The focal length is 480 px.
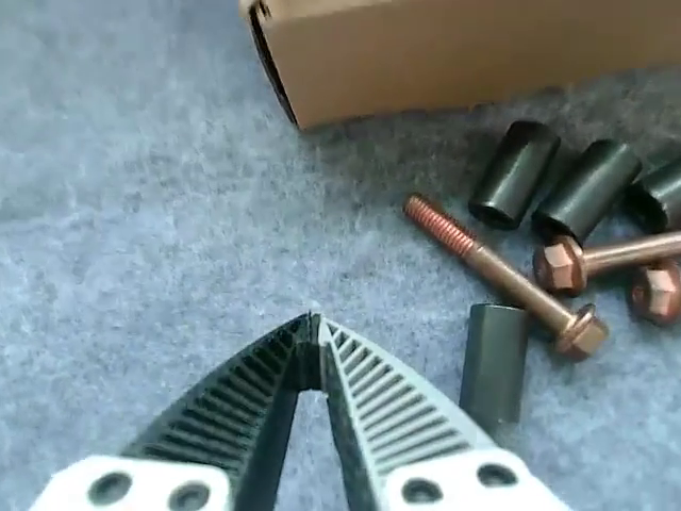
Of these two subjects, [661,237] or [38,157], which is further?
[38,157]

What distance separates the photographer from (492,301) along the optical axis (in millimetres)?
169

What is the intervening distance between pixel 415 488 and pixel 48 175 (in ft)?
0.678

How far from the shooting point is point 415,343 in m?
0.170

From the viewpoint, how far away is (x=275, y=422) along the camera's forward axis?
3.94 inches

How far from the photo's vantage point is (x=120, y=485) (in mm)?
73

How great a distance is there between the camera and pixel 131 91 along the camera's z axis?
0.214 metres

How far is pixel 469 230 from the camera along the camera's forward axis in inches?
6.61

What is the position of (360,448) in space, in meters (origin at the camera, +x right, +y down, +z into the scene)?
(0.004, 0.035, 0.085)

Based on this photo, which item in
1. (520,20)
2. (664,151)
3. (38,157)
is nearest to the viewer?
(520,20)

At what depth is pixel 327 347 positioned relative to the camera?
4.68 inches

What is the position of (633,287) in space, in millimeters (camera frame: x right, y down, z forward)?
(98, 12, 160)

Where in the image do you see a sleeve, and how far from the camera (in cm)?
(495, 361), 15.1 cm

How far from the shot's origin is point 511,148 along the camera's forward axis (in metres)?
0.165

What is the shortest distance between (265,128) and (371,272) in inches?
3.00

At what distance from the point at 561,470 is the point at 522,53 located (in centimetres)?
13.5

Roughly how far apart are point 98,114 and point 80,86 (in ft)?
0.059

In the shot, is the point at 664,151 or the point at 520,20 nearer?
the point at 520,20
